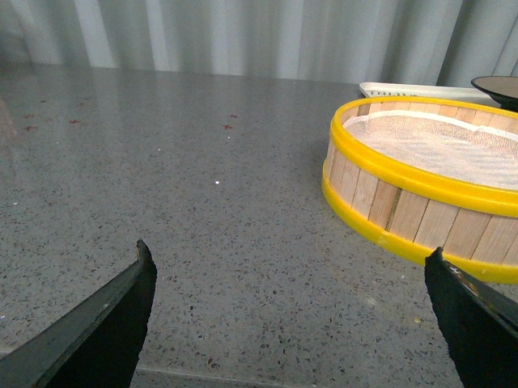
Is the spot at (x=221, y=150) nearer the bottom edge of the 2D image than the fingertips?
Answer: no
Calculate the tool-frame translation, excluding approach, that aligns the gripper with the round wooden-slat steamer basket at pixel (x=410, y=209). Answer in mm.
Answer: 95 millimetres right, 47 millimetres down
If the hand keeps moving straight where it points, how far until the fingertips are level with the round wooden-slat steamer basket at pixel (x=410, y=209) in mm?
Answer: ~109 millimetres
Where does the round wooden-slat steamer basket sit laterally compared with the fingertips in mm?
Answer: 95 millimetres right
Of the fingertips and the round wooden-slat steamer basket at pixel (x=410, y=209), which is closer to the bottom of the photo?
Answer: the fingertips
